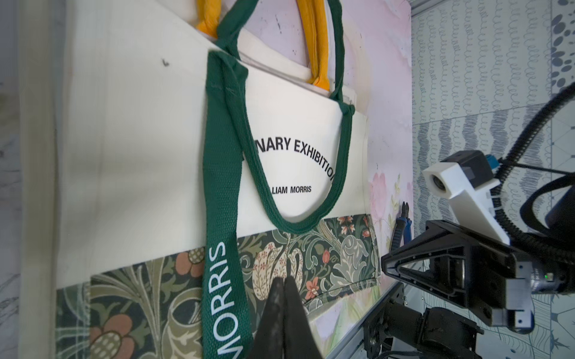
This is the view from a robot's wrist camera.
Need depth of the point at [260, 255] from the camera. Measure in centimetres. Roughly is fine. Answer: 20 cm.
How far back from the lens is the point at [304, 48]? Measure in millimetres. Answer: 282 mm.
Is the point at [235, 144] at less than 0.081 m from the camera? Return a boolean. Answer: False
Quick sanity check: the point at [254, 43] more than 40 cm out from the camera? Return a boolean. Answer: False
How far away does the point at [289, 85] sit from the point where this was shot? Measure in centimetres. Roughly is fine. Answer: 21 cm.
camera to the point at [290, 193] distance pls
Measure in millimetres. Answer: 232 mm.
